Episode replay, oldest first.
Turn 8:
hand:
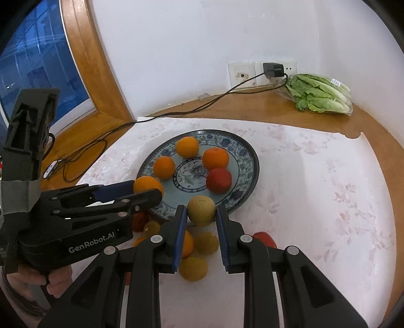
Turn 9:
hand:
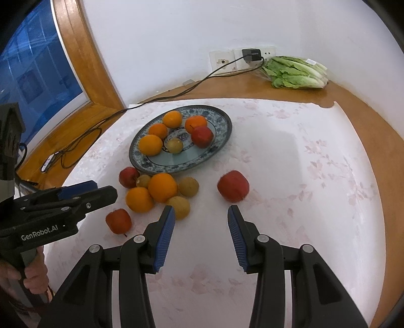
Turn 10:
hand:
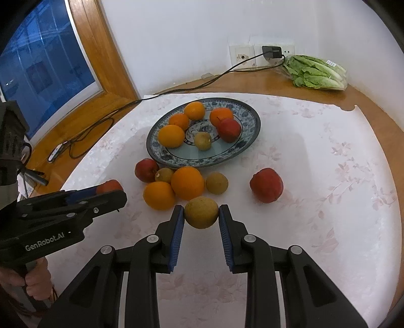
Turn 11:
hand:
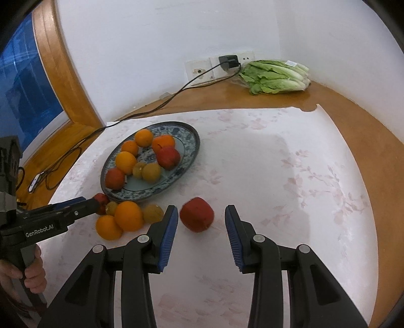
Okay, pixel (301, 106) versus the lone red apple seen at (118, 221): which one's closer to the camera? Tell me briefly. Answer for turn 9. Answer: The lone red apple seen at (118, 221), by the look of it.
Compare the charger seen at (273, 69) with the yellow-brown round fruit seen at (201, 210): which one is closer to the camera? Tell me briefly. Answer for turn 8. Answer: The yellow-brown round fruit.
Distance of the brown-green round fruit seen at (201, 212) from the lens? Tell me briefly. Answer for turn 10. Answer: It's about 11.0 cm away.
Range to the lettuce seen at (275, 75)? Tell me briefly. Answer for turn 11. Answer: Its depth is about 31.6 cm.
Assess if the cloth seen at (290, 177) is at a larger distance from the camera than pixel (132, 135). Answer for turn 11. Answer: No.
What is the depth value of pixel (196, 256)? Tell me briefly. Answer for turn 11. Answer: Roughly 13.5 cm.
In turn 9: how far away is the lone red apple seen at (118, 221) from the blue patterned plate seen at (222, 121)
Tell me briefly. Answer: About 21.3 cm apart.
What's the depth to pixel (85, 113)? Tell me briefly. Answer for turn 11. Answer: The camera is 38.0 cm from pixel (85, 113).
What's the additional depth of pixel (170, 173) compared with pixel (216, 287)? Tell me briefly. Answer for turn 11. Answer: That's about 9.8 cm.
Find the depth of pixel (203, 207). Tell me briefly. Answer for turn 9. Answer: Depth: 17.2 cm.
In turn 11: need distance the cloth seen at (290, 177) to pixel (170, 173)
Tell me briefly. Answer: The distance is about 15.4 cm.
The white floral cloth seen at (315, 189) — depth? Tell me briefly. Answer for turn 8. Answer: I'd say 16.1 cm.
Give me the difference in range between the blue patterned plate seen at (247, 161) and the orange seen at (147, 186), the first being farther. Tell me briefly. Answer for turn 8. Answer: The blue patterned plate seen at (247, 161) is 4.2 cm farther back.
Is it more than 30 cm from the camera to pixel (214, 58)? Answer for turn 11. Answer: Yes.
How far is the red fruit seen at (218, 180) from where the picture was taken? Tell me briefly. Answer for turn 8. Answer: Somewhere near 17.5 cm.
